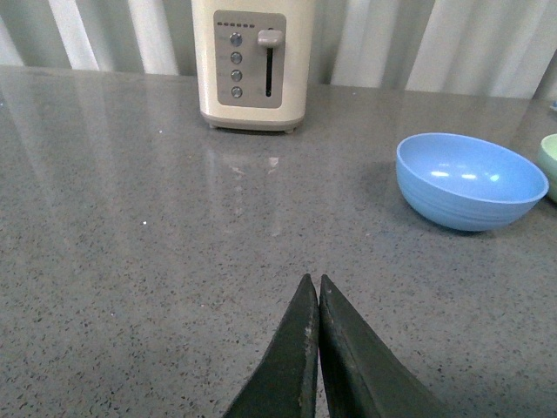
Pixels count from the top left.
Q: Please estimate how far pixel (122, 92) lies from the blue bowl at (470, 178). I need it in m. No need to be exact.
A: Roughly 0.59 m.
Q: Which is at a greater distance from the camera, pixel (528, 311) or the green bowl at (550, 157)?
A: The green bowl at (550, 157).
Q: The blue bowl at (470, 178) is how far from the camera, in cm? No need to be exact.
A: Roughly 38 cm.
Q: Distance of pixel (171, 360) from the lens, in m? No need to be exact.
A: Roughly 0.21 m.
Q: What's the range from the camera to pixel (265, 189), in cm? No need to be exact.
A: Roughly 38 cm.
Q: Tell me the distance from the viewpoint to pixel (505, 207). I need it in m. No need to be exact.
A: Roughly 0.28 m.
